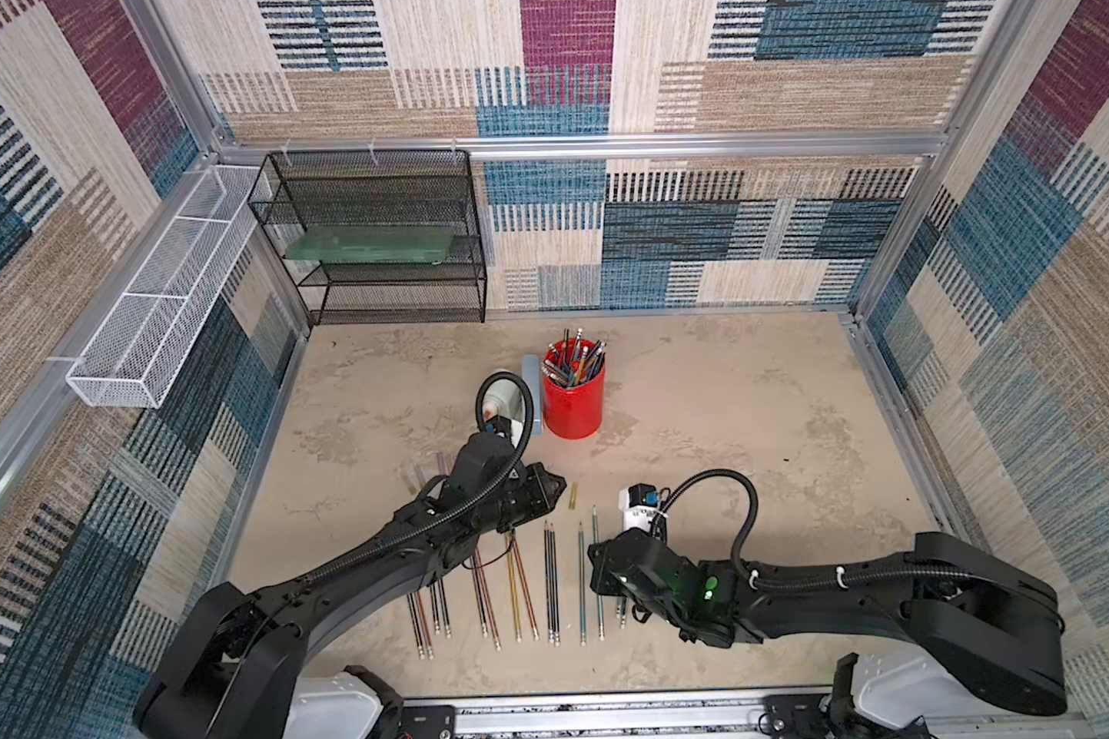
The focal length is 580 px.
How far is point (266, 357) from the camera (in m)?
1.130
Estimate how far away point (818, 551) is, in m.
0.909
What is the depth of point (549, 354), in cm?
96.6
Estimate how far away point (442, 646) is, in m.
0.825
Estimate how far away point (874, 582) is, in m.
0.501
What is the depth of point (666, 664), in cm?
80.7
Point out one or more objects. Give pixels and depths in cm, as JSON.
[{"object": "red striped pencil", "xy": [426, 634], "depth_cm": 83.1}, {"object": "dark blue pencil clear cap", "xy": [545, 524], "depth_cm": 94.2}, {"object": "red pencil holder cup", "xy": [573, 368], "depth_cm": 96.4}]
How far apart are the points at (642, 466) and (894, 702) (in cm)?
48.9
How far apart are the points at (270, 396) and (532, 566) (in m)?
0.635
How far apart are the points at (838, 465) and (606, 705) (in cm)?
55.1
